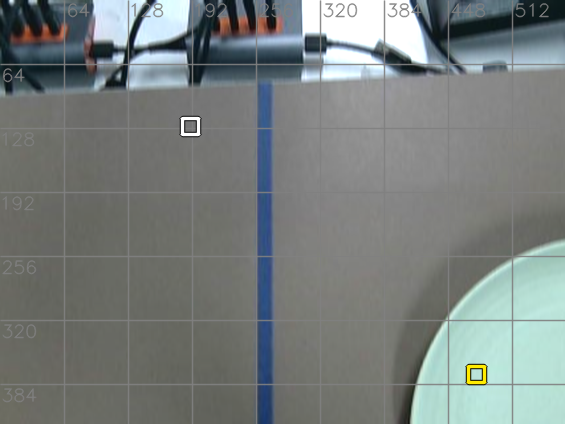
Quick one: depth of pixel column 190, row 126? It's about 40.5 cm away.
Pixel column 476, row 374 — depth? 36.4 cm.
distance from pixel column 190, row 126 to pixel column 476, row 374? It comes to 23.9 cm.
